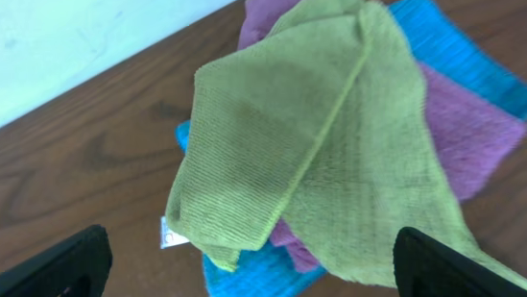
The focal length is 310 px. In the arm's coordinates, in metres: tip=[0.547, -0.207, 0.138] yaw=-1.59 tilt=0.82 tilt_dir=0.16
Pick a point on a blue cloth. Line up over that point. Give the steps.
Blue cloth: pixel (264, 284)
Going straight down, the gripper lands at: (282, 254)
Offset right in the image ≈ -0.013 m
Offset up in the image ≈ -0.019 m
Image right, in the arm's axes = (cos(yaw), sin(yaw)) = (cos(-1.59), sin(-1.59)) = (-0.019, -1.000)
Image up, in the arm's axes = (-sin(yaw), cos(yaw)) = (1.000, -0.019)
Move = offset right × image right + offset up × image up = -0.013 × (-0.019, -1.000) + (-0.019) × (1.000, -0.019) = (-0.019, 0.013) m
Goal = tip + move = (0.547, -0.207) + (-0.019, 0.013) = (0.528, -0.194) m
Distance to move = √((-0.019)² + 0.013²) = 0.023 m
Lined up before the move (within 0.02 m)? 0.023 ≥ 0.02, so no
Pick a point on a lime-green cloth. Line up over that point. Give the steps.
Lime-green cloth: pixel (311, 153)
Going straight down, the gripper lands at: (282, 254)
Offset right in the image ≈ 0.023 m
Offset up in the image ≈ 0.053 m
Image right, in the arm's axes = (cos(yaw), sin(yaw)) = (cos(-1.59), sin(-1.59)) = (-0.019, -1.000)
Image up, in the arm's axes = (-sin(yaw), cos(yaw)) = (1.000, -0.019)
Move = offset right × image right + offset up × image up = 0.023 × (-0.019, -1.000) + 0.053 × (1.000, -0.019) = (0.053, -0.024) m
Goal = tip + move = (0.547, -0.207) + (0.053, -0.024) = (0.600, -0.231) m
Distance to move = √(0.053² + (-0.024)²) = 0.058 m
Lined up before the move (within 0.02 m)? 0.058 ≥ 0.02, so no
